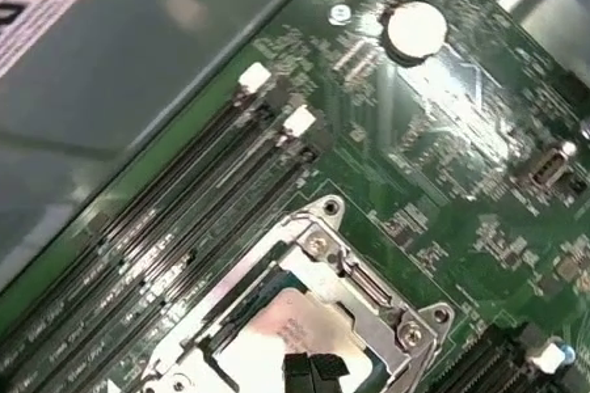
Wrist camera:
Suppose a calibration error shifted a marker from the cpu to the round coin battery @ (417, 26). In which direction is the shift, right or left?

Right

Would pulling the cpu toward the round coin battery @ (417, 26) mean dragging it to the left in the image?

No

